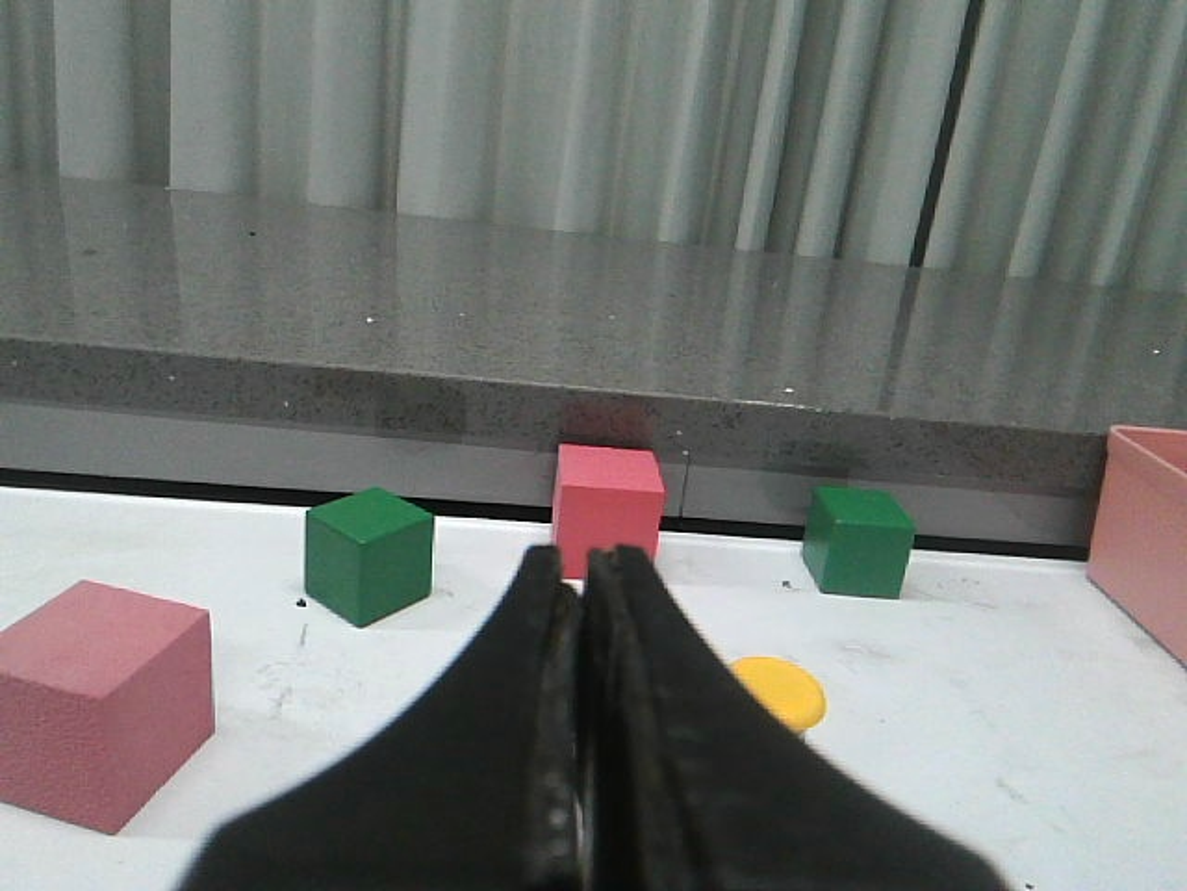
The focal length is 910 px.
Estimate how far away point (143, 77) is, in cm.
108.2
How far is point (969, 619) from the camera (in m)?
0.532
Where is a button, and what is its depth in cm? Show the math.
Pixel: (779, 691)
Edge pixels: (755, 656), (820, 722)
Apparent span = sqrt((820 - 755)^2 + (722 - 656)^2) = 93 px
Physical span ≈ 3.3 cm
Distance from the camera = focal length * physical span / apparent span = 910 * 3.3 / 93 = 32.3 cm
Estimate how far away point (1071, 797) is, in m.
0.396
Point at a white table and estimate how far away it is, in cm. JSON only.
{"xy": [967, 741], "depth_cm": 42.6}
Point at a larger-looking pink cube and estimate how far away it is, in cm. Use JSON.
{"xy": [99, 698], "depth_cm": 30.6}
